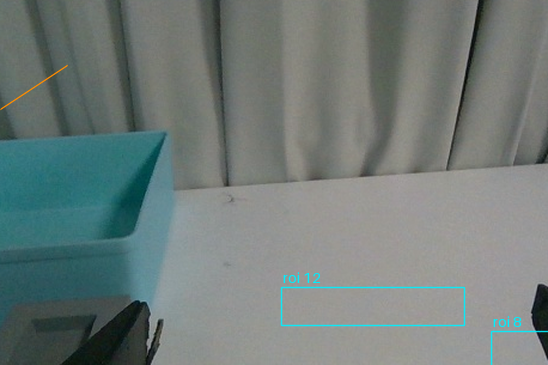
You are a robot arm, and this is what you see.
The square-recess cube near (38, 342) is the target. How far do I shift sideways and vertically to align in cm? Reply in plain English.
To line the gripper up with the square-recess cube near (38, 342), it should move 19.5 cm left and 20.5 cm down.
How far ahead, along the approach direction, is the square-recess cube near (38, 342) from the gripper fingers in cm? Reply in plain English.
The forward offset of the square-recess cube near (38, 342) from the gripper's fingertips along the gripper's axis is 17.9 cm.
